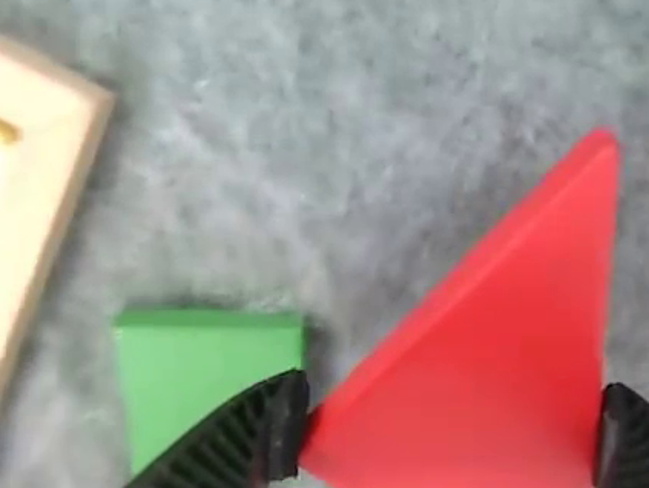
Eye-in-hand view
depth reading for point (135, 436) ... 14.2 cm
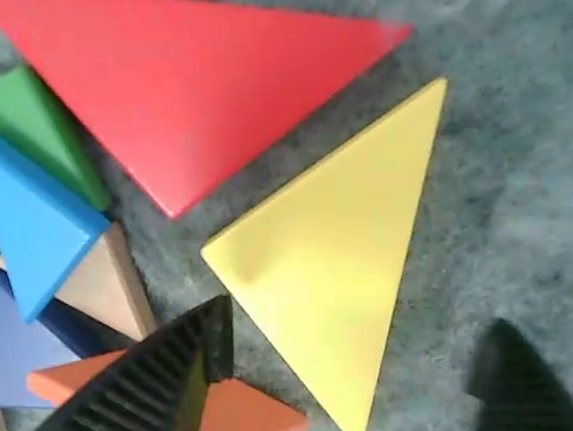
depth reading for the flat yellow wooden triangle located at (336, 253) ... 13.3 cm
